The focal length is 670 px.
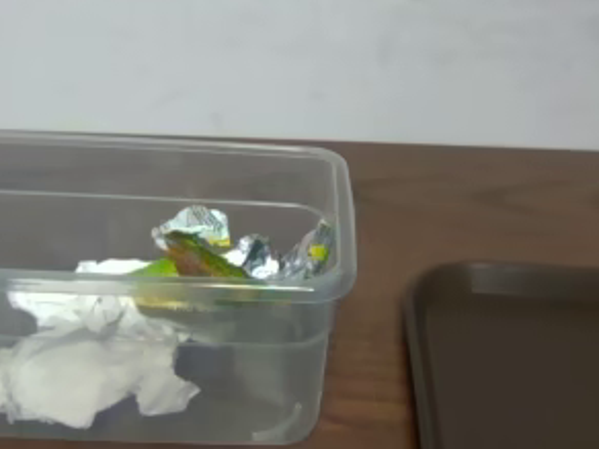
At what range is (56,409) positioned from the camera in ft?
0.972

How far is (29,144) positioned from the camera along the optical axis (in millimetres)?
356

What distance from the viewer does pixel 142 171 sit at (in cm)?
36.2

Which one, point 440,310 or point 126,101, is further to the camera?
point 126,101

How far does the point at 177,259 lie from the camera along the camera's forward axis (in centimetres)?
27.9

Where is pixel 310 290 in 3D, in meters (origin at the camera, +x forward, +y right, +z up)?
(0.252, 0.004, -0.025)

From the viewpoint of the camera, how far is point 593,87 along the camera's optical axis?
59.0cm

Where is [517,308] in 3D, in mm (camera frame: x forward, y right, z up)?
(405, 134, -52)

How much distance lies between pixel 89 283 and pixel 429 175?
0.371 m

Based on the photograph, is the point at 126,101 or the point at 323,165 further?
the point at 126,101

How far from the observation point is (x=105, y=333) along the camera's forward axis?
0.267 m

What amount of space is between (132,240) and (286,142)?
0.853 feet

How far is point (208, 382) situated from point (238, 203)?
0.116 m

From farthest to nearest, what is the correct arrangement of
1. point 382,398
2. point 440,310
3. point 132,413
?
point 440,310
point 382,398
point 132,413

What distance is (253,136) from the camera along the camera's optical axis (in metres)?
0.613

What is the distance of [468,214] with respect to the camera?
508mm

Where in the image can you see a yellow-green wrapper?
(226,257)

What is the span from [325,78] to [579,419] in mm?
363
